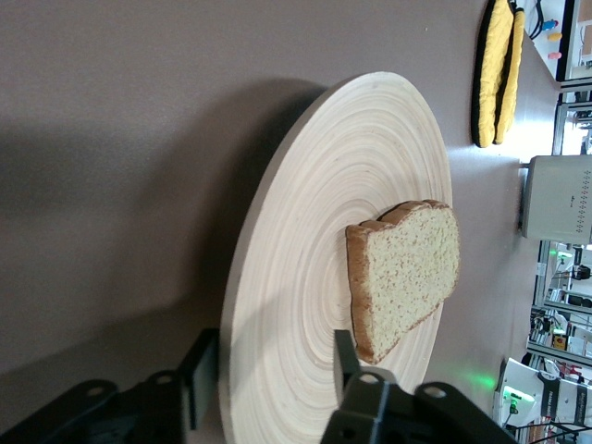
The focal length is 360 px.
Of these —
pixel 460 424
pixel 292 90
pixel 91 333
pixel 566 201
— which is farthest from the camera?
pixel 566 201

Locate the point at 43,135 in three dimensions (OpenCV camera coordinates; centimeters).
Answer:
(-9.4, -3.3, 13.1)

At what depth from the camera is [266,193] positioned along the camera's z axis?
0.516 feet

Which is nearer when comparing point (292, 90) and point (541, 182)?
point (292, 90)

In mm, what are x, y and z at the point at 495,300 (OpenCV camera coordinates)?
(492, 186, 892)

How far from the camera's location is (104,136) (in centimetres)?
14.7

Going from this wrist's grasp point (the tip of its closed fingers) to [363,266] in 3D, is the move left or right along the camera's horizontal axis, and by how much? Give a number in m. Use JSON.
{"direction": "right", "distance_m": 0.057}

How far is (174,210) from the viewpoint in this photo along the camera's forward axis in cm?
17.5

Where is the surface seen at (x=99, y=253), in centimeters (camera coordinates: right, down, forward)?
(-8.4, 1.2, 15.0)

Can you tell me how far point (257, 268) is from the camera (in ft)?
0.543

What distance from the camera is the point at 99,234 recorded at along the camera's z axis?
0.491ft

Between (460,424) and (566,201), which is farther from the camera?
(566,201)

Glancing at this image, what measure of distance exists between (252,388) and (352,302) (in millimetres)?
116

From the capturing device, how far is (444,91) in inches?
17.85

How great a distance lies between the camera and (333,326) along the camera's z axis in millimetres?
266

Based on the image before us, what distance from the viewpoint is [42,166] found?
5.16 inches

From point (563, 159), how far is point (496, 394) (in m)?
0.717

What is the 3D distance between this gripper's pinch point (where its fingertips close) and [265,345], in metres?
0.026

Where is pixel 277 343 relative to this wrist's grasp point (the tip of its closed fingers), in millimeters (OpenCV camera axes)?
(-2, 4, 39)

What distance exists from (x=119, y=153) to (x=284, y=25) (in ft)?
0.438

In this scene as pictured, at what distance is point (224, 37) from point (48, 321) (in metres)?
0.156

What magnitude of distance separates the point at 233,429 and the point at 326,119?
15.6cm

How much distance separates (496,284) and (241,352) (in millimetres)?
887

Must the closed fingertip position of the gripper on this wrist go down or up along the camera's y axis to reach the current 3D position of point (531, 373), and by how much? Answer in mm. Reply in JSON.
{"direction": "down", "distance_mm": 395}

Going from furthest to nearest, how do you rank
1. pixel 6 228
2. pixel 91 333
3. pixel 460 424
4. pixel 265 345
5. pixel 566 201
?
1. pixel 566 201
2. pixel 265 345
3. pixel 91 333
4. pixel 6 228
5. pixel 460 424

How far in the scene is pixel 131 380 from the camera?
167mm

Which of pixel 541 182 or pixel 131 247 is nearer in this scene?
pixel 131 247
